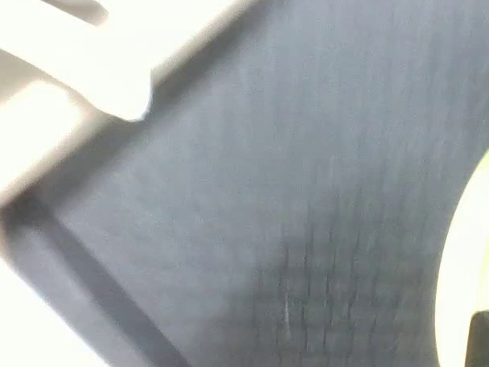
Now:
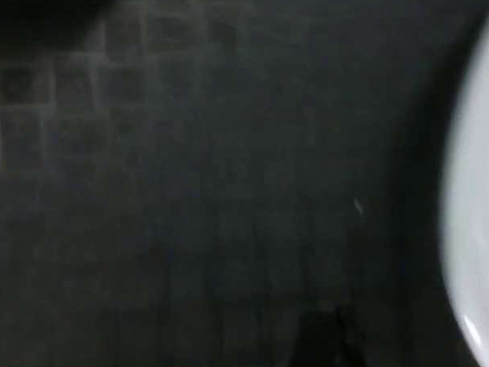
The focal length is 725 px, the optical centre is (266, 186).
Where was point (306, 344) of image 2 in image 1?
on the gripper
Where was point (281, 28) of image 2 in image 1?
out of view
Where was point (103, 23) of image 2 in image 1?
out of view
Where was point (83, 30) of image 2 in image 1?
out of view
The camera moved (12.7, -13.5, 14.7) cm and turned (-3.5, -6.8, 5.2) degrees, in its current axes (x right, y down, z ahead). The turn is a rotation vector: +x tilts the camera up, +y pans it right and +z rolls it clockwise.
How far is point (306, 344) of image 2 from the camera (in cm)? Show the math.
In image 1: it moves with the camera, so can't triangulate
Depth ≈ 10.3 cm
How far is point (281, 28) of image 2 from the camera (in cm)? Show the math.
In image 1: out of view, so can't triangulate
Depth ≈ 15.5 cm
